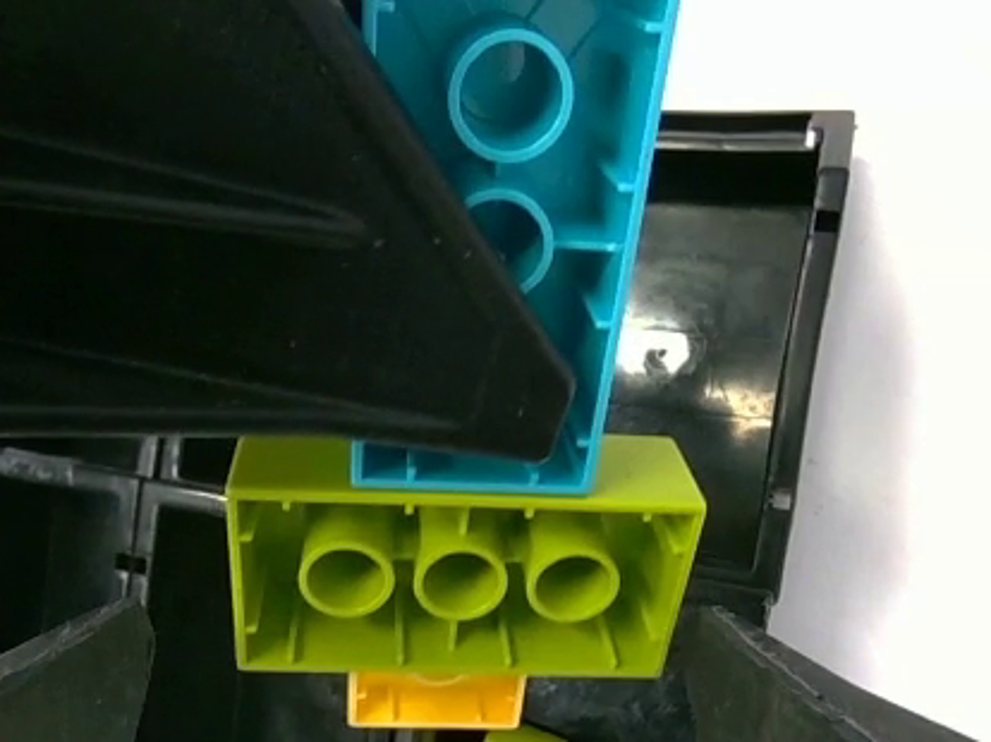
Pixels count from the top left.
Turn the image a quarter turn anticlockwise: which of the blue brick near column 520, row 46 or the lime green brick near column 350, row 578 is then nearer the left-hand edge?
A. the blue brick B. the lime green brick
A
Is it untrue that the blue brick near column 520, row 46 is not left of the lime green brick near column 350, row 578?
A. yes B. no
B
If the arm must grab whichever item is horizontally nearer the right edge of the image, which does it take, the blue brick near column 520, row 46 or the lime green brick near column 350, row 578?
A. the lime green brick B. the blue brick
B
